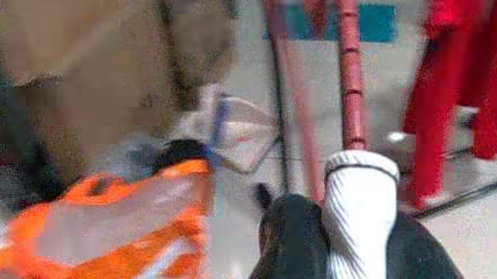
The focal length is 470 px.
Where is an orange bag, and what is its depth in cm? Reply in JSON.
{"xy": [91, 269], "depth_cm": 65.9}
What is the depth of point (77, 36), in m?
0.941
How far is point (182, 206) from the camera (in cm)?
74.8
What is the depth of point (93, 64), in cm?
93.0
